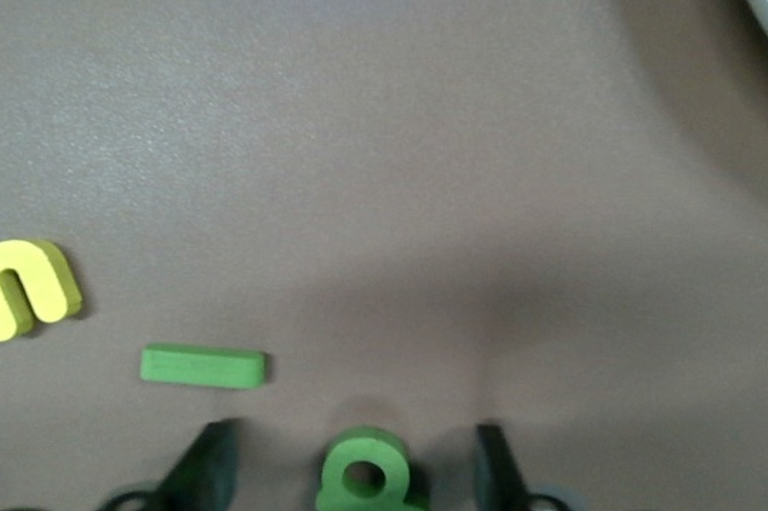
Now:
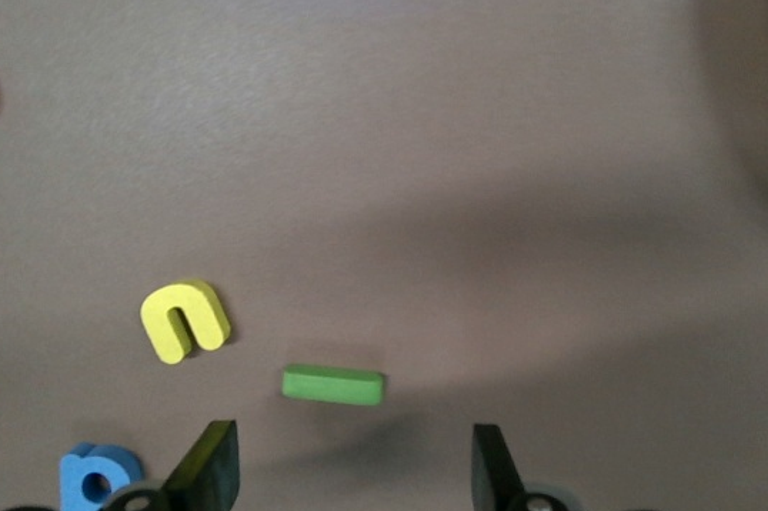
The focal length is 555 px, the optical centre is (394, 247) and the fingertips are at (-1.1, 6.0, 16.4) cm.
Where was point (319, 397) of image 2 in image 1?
[186, 380]
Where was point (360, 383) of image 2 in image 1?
[234, 359]
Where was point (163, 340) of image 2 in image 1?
out of view
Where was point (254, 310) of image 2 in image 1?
[111, 277]
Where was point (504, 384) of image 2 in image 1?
[413, 364]
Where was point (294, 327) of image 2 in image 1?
[162, 300]
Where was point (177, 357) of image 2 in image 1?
[8, 332]
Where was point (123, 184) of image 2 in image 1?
out of view
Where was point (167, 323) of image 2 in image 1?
out of view
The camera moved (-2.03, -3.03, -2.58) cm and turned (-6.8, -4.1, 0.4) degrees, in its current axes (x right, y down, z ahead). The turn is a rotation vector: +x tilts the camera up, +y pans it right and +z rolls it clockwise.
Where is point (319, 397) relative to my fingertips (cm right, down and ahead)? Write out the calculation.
Same point in image 1: (186, 380)
Lens distortion: small
Without the rotation = (186, 380) rotated by (6.8, 4.1, -0.4) degrees = (235, 311)
Parallax in y = 311 - 397 = -86 px
Pixels from centre = 311 - 247 = 64 px
Depth = (focal length × move down - pixels from centre × move ahead) / parallax = (555 × (-3.03) - 64 × (-2.58)) / (-86) = (-1681.65 - (-165.12)) / (-86) = -1516.53 / (-86) = 17.6 cm
Right of the camera = (x - centre x) × depth / focal length = (319 - 394) × 17.6 / 555 = -2.4 cm
Down from the camera = (y - centre y) × depth / focal length = (397 - 247) × 17.6 / 555 = 4.8 cm
From the fingertips = (right, down, depth) - fingertips = (-2.4, 4.8, 17.6) - (-1.1, 6.0, 16.4) = (-1.3, -1.2, 1.2) cm
If I closed now, would that point be between the fingertips? maybe
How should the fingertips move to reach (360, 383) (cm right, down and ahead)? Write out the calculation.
Same point in image 1: (234, 359)
Lens distortion: small
Without the rotation = (234, 359) rotated by (6.8, 4.1, -0.4) degrees = (279, 291)
Parallax in y = 291 - 383 = -92 px
Pixels from centre = 291 - 247 = 44 px
Depth = (focal length × move down - pixels from centre × move ahead) / parallax = (555 × (-3.03) - 44 × (-2.58)) / (-92) = (-1681.65 - (-113.52)) / (-92) = -1568.13 / (-92) = 17.0 cm
Right of the camera = (x - centre x) × depth / focal length = (360 - 394) × 17.0 / 555 = -1.0 cm
Down from the camera = (y - centre y) × depth / focal length = (383 - 247) × 17.0 / 555 = 4.2 cm
From the fingertips = (right, down, depth) - fingertips = (-1.0, 4.2, 17.0) - (-1.1, 6.0, 16.4) = (0.1, -1.8, 0.6) cm
If I closed now, would that point be between the fingertips? maybe
